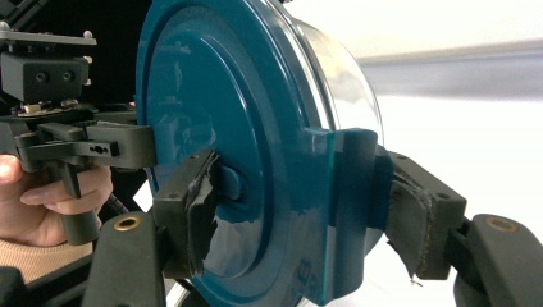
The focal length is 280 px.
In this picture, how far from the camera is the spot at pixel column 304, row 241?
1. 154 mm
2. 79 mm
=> 2. 79 mm
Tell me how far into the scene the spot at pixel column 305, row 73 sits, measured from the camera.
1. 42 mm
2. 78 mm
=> 2. 78 mm
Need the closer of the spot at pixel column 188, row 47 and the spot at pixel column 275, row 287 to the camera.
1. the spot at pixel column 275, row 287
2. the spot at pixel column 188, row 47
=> 1. the spot at pixel column 275, row 287
